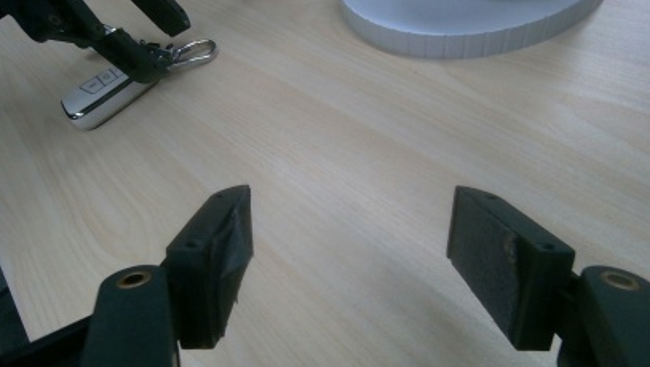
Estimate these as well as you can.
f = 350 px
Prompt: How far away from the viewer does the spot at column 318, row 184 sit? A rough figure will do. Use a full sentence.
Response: The camera's distance to the spot at column 318, row 184 comes out to 18cm.

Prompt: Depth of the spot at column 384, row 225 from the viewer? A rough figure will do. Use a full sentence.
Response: The camera sees the spot at column 384, row 225 at a depth of 16cm.

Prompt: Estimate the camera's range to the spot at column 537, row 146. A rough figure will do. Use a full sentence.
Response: Seen from the camera, the spot at column 537, row 146 lies at a depth of 16cm.

